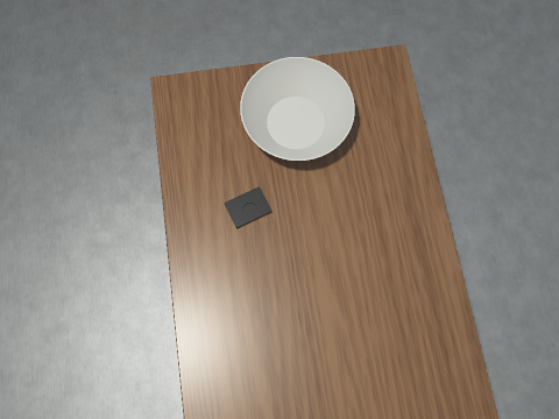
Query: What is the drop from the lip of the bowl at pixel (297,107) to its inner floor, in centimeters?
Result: 7.0
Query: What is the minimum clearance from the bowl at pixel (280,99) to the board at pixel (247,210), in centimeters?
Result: 7.5
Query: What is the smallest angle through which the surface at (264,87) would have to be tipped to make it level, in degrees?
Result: 54
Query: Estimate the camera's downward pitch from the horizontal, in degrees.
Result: 74
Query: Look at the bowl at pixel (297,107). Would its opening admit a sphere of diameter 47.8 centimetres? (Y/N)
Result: N
